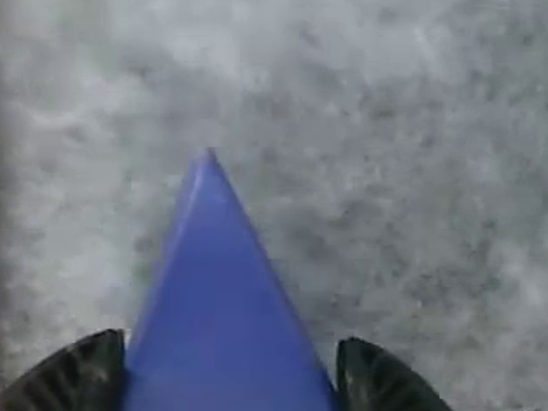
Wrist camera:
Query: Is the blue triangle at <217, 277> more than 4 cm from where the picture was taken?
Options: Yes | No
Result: Yes
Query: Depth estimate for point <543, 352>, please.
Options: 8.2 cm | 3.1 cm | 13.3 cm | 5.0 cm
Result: 13.3 cm
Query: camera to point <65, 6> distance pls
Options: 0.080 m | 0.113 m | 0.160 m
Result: 0.113 m
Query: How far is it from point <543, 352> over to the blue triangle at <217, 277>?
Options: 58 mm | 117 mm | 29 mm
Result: 58 mm
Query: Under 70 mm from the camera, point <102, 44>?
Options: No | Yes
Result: No
